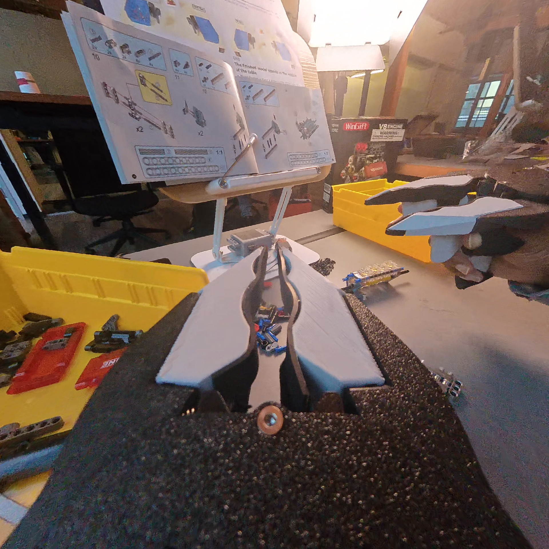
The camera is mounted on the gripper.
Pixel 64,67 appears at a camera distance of 248.1 centimetres.
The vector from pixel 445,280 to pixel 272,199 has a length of 221.2 centimetres.
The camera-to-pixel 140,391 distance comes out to 6.2 centimetres.
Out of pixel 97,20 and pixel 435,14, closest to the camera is pixel 97,20.
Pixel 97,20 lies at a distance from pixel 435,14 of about 349.1 centimetres.
